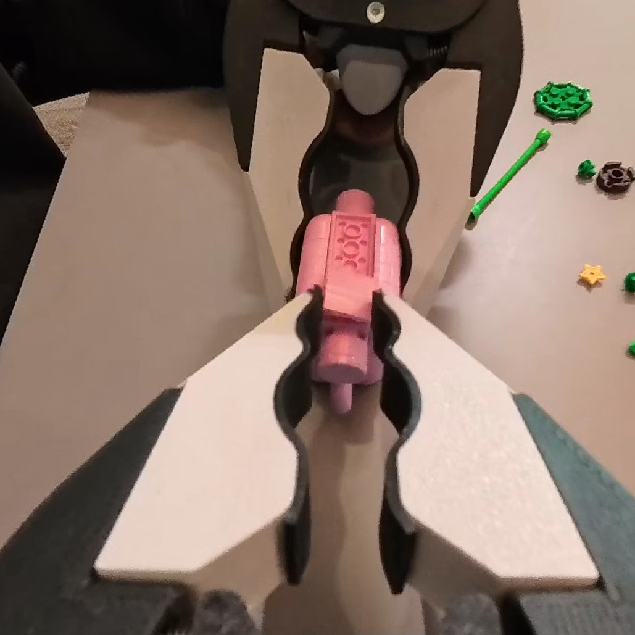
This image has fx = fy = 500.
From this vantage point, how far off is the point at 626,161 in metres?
0.238
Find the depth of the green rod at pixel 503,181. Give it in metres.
0.238
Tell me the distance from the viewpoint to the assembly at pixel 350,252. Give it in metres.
0.172
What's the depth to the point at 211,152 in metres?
0.287
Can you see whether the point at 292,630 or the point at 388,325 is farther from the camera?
point at 292,630
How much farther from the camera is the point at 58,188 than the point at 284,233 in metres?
0.108
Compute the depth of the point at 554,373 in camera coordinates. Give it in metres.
0.187
